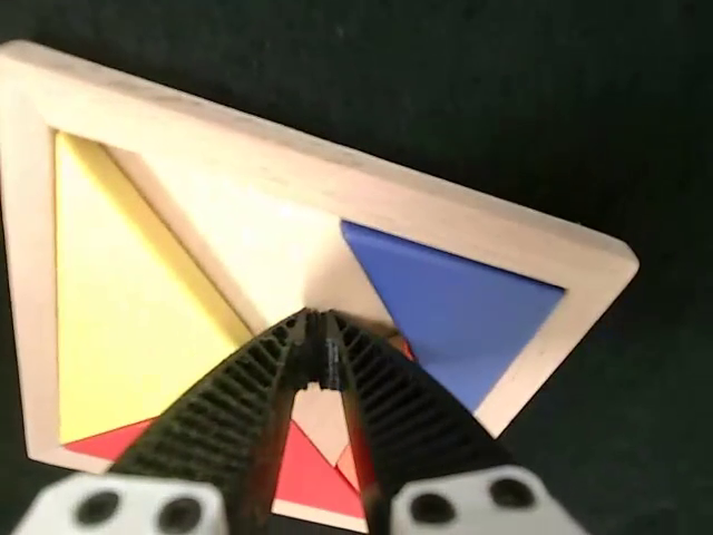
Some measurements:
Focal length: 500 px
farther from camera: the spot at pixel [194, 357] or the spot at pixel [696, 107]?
The spot at pixel [194, 357]

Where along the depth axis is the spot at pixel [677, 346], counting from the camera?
126 mm

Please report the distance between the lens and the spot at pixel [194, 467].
82 mm

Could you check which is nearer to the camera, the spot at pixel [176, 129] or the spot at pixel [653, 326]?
The spot at pixel [176, 129]

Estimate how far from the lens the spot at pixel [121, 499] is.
73 mm

